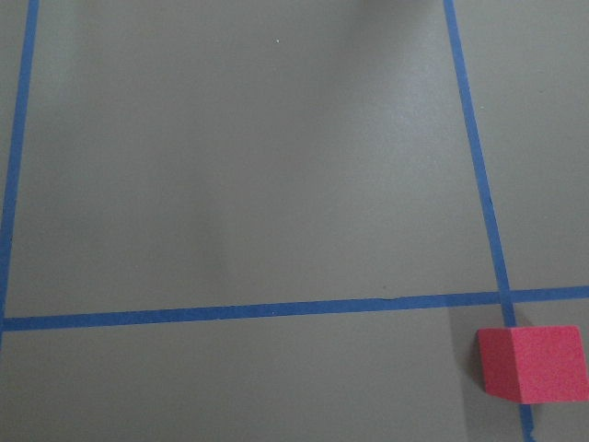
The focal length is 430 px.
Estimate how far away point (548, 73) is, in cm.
40.2
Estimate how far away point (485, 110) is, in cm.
38.9
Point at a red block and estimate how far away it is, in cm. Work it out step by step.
Location: (532, 364)
Endpoints: (531, 327), (535, 402)
Span in pixels = √((535 − 531)² + (402 − 327)²) = 75 px
Real span ≈ 4.9 cm
Depth = focal length × real span / span in pixels = 430 × 4.9 / 75 = 28.1 cm
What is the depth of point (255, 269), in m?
0.346
